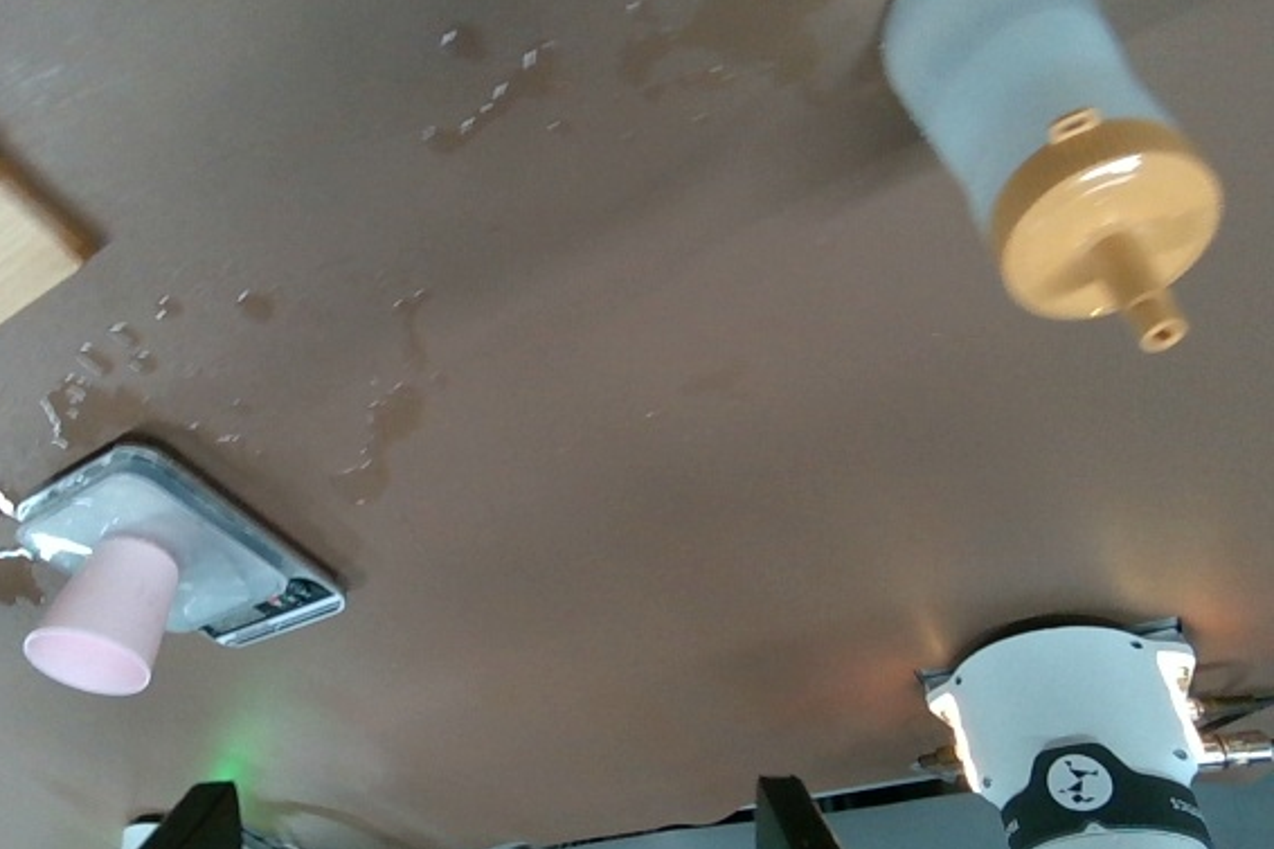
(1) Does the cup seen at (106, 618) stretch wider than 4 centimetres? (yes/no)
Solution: yes
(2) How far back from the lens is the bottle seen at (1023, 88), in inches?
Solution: 10.2 inches
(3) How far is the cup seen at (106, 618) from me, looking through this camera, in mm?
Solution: 533 millimetres
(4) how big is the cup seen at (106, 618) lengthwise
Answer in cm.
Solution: 10.4 centimetres
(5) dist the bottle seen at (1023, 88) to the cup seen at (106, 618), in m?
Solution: 0.540 metres
